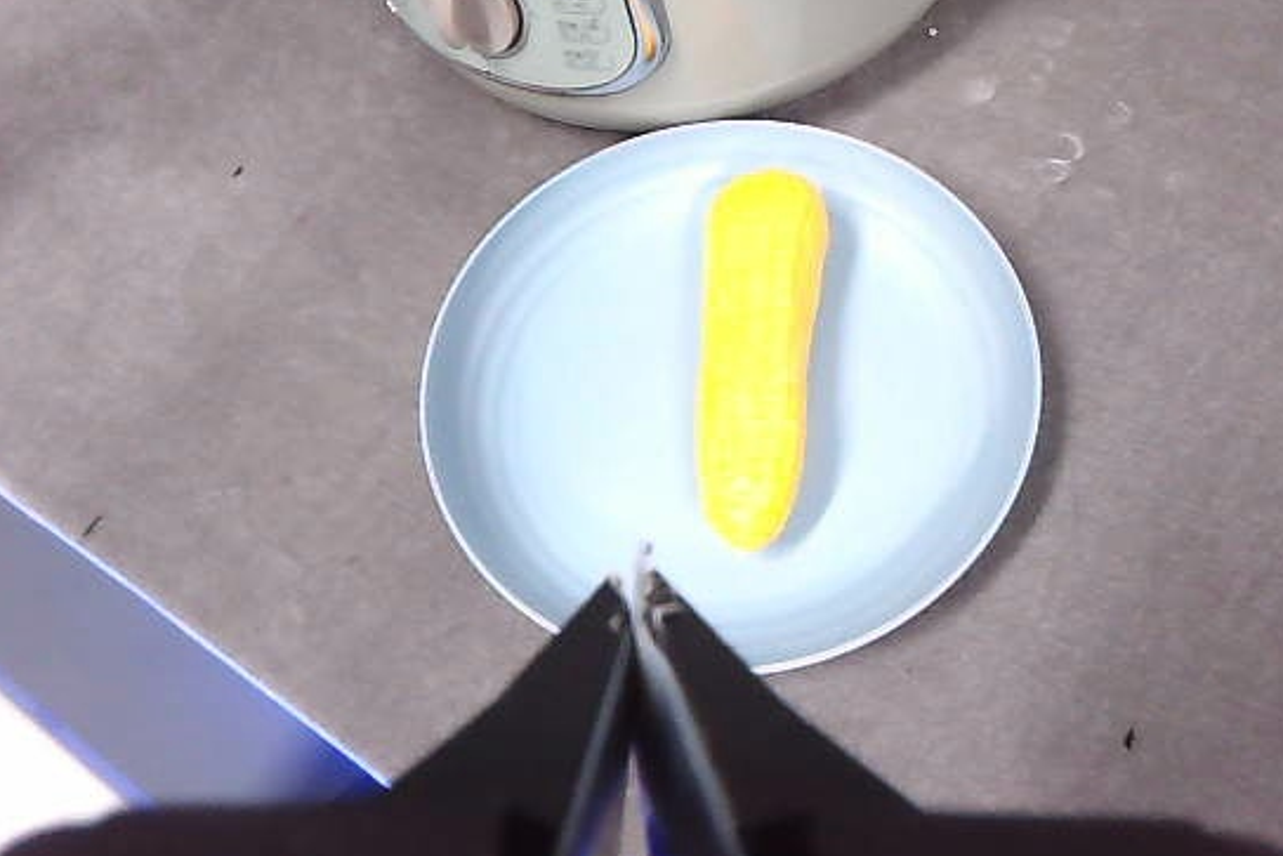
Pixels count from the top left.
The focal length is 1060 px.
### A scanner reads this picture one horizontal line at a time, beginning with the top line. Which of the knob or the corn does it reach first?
the knob

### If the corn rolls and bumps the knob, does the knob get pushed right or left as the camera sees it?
left

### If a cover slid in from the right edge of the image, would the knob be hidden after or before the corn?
after

